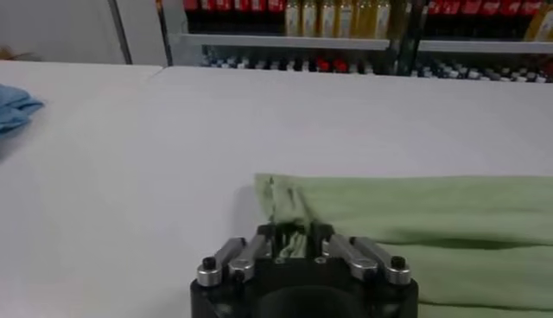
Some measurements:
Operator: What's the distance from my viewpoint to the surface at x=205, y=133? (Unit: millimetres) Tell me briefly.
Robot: About 385 mm from the camera.
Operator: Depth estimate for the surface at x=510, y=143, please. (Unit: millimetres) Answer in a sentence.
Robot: It's about 369 mm away.
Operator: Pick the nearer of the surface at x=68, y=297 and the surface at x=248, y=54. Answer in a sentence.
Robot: The closer one is the surface at x=68, y=297.
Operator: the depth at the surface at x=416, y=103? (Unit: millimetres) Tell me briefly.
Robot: About 465 mm.
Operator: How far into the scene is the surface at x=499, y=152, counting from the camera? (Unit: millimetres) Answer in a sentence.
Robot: That's 352 mm.
